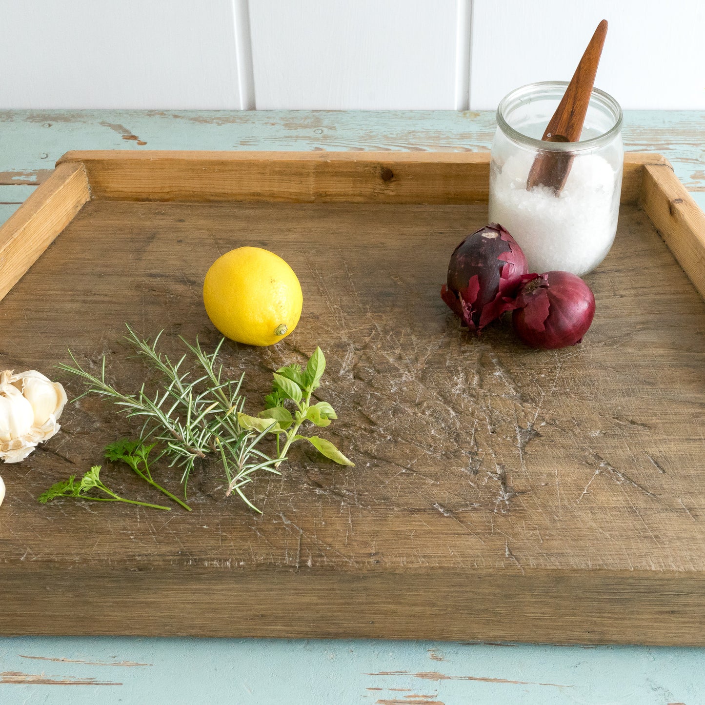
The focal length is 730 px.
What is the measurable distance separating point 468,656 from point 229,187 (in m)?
0.56

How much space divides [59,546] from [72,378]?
0.17 m

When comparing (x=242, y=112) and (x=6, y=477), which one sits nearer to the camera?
(x=6, y=477)

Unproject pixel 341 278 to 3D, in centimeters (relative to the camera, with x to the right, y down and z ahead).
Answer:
(-1, -7, 73)

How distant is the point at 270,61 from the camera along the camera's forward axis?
122 centimetres

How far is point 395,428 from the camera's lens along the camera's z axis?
1.86 feet

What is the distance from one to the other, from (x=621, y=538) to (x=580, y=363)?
18cm

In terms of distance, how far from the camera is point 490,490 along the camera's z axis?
20.5 inches

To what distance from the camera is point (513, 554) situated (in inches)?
18.9

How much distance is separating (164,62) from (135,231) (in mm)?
579

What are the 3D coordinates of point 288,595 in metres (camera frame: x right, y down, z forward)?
(-0.04, 0.17, 0.50)

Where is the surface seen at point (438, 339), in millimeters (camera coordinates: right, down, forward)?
(78, -12, 653)

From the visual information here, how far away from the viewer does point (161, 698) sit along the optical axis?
0.50 meters

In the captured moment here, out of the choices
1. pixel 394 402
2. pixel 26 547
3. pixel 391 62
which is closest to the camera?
pixel 26 547

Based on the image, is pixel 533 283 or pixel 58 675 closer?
pixel 58 675

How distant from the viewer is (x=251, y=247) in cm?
68

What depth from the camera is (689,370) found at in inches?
24.1

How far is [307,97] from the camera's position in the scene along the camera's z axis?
4.14ft

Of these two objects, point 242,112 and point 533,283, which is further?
point 242,112

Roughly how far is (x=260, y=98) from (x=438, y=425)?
882 millimetres

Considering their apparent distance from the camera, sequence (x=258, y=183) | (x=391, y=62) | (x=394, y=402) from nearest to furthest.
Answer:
1. (x=394, y=402)
2. (x=258, y=183)
3. (x=391, y=62)

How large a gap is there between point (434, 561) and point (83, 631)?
0.27m

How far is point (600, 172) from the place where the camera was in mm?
650
